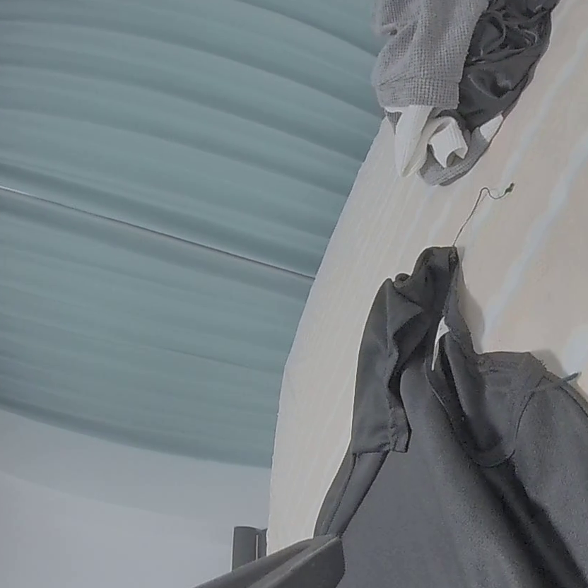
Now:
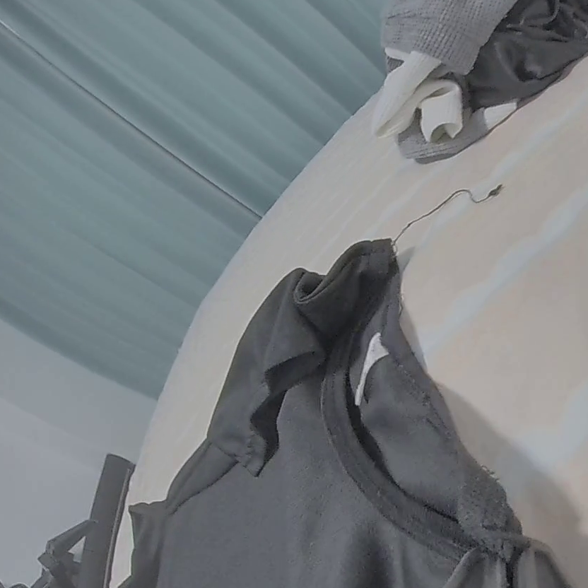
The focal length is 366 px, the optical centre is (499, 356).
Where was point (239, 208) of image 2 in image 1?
[289, 276]
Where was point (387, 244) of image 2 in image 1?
[445, 249]
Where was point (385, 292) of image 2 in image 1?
[449, 285]
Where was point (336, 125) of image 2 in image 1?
[350, 175]
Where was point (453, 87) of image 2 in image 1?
[450, 121]
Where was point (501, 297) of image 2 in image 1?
[536, 259]
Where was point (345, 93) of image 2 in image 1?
[345, 143]
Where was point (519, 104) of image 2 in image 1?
[504, 115]
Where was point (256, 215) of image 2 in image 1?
[307, 275]
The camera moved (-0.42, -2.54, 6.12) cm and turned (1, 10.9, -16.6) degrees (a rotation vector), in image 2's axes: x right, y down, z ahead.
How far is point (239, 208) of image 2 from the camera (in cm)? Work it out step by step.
Same point in image 1: (289, 276)
Lens distortion: too large to triangulate
Depth ≈ 131.5 cm
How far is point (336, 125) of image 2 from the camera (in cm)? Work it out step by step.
Same point in image 1: (350, 175)
Lens distortion: too large to triangulate
Depth ≈ 121.0 cm
